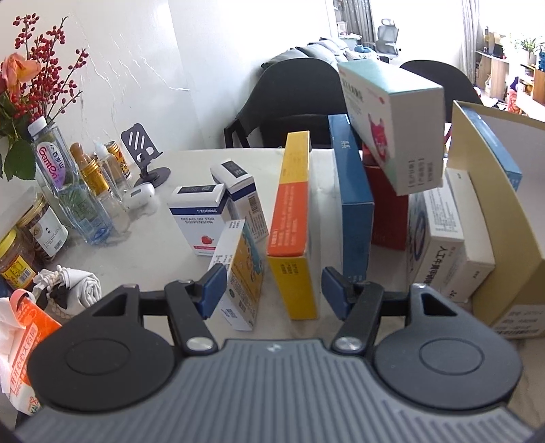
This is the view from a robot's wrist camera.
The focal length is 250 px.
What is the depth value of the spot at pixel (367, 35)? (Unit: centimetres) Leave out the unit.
334.1
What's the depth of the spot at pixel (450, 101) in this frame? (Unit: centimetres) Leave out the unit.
72.3
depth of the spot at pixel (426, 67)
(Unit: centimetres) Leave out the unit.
71.5
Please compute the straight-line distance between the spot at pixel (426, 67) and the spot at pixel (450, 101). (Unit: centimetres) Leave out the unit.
15.7
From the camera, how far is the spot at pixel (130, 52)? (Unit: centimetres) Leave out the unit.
49.4
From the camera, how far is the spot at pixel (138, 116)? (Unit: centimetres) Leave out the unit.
58.0
